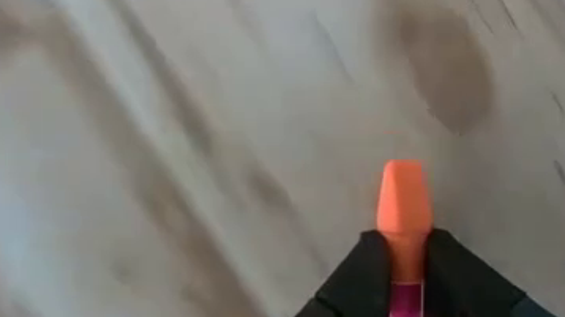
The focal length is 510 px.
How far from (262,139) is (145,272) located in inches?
1.59

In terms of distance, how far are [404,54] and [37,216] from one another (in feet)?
0.300

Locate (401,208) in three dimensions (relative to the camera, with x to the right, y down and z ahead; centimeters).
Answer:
(2.4, 1.0, 10.0)

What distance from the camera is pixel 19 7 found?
127 millimetres

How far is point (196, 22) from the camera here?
0.120 metres

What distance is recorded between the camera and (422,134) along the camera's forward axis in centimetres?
11.2

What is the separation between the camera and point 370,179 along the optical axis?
113 mm

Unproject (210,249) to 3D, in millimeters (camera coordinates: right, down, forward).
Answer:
(-16, 21, 119)

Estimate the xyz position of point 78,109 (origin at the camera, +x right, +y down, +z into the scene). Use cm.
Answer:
(-4.6, -1.1, 12.4)

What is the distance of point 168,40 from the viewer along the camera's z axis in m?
0.121

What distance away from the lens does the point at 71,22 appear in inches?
4.91

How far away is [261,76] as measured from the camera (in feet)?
0.386

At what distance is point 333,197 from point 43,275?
0.227 ft

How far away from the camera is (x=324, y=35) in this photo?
0.115 m

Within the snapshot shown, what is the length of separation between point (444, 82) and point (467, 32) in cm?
1.2

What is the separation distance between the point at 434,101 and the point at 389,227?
0.032 meters

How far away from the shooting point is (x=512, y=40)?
108 millimetres

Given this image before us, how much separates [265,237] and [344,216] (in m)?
0.018
